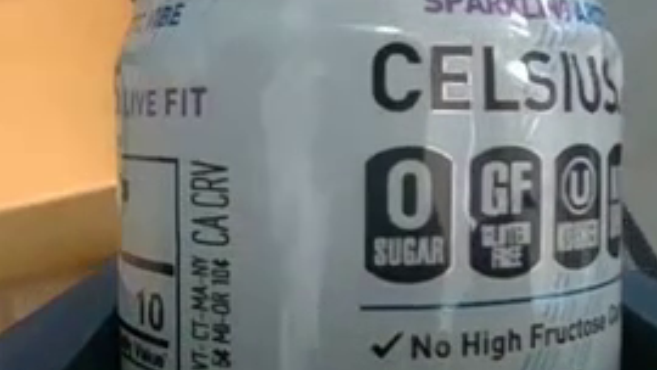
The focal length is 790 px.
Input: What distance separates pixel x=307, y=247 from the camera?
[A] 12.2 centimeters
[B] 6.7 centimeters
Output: B
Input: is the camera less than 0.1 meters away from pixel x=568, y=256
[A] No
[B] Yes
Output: B
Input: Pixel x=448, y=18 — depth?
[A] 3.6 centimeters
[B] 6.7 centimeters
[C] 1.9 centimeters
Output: B
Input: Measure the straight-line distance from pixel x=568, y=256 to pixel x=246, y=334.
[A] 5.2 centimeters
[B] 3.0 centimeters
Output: B
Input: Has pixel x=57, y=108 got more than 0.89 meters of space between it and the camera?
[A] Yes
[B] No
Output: B
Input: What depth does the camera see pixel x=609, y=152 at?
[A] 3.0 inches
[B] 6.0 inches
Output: A
